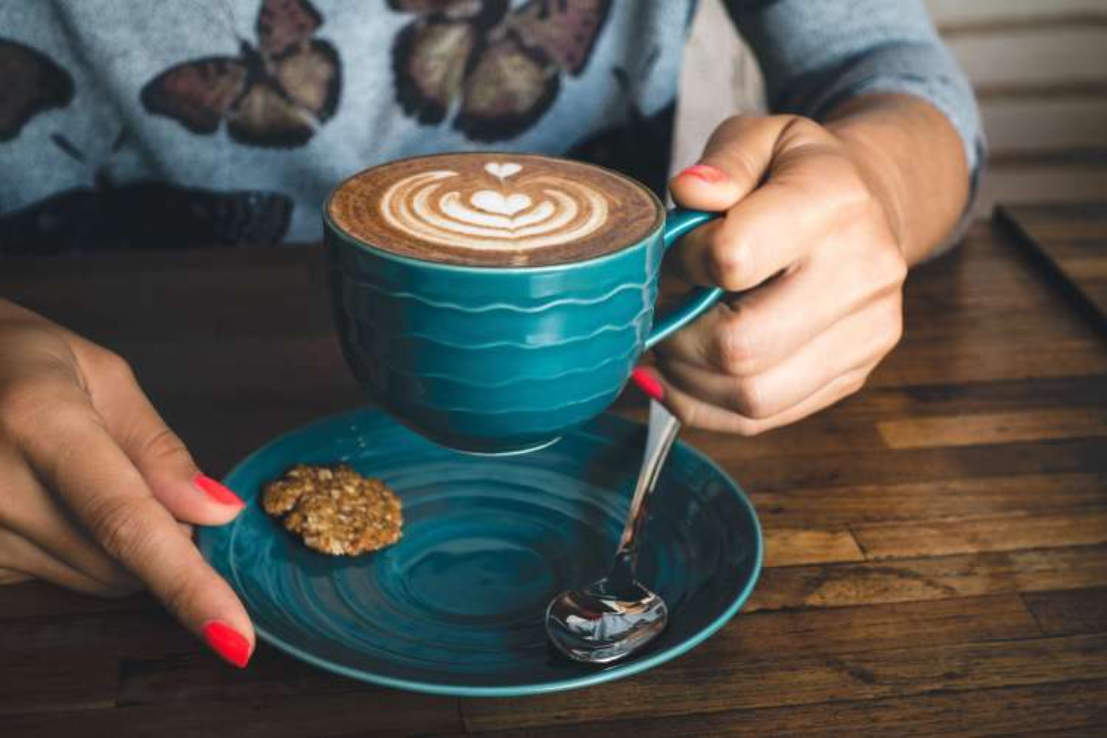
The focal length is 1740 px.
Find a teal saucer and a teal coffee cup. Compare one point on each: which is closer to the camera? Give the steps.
Teal saucer: pixel (486, 557), depth ≈ 53.1 cm
Teal coffee cup: pixel (501, 298), depth ≈ 46.1 cm
Depths: 46.1 < 53.1
Answer: teal coffee cup
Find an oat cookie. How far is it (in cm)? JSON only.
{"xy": [335, 509], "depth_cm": 53.3}
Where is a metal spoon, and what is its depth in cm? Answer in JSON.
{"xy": [617, 595], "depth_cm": 50.7}
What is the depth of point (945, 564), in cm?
54.6
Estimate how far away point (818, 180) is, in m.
0.56
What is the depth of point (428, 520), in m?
0.55
